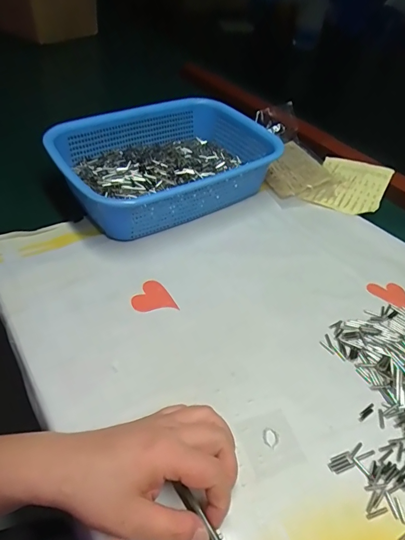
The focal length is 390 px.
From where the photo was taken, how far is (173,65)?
55.62 inches

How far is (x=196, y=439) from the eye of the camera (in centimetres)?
27.4

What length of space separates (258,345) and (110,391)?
146 millimetres

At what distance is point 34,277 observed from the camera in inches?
17.17

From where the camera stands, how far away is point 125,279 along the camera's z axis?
43.6cm

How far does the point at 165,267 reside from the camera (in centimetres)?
44.3

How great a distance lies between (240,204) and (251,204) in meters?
0.015

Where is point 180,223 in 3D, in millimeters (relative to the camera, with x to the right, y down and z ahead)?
(-28, -59, 500)

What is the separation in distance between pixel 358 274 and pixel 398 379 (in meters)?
0.136

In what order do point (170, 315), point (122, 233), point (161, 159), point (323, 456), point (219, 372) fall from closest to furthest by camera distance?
1. point (323, 456)
2. point (219, 372)
3. point (170, 315)
4. point (122, 233)
5. point (161, 159)

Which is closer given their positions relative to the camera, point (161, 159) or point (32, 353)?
point (32, 353)

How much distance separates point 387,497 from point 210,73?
160.9cm

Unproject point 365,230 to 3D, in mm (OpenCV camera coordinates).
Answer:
(212, -52, 508)

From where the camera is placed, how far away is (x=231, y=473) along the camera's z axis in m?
0.278

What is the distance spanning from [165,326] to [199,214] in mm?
177

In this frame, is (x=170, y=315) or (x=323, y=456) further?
(x=170, y=315)

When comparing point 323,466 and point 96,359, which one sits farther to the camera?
point 96,359

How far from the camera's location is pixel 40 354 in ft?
1.206

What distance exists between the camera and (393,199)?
21.77 inches

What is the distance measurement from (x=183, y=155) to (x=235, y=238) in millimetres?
176

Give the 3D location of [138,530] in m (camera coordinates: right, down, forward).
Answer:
(-0.040, 0.164, 0.246)

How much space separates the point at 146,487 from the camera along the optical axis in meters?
0.248

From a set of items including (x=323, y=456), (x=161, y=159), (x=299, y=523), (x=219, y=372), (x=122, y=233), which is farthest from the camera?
(x=161, y=159)
